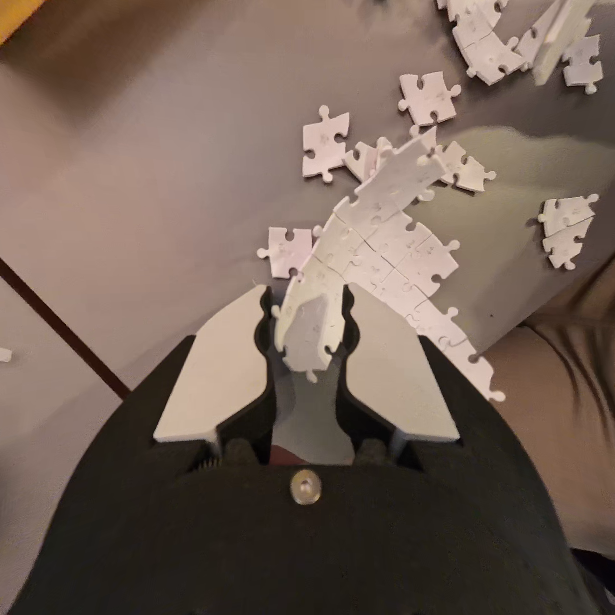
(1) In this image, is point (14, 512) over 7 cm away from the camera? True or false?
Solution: true
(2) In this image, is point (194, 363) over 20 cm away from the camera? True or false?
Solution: false
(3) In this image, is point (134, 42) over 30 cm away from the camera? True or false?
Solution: false
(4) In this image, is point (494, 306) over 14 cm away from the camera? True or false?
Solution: true
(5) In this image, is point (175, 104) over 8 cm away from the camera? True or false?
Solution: true
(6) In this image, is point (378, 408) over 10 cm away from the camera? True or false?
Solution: false
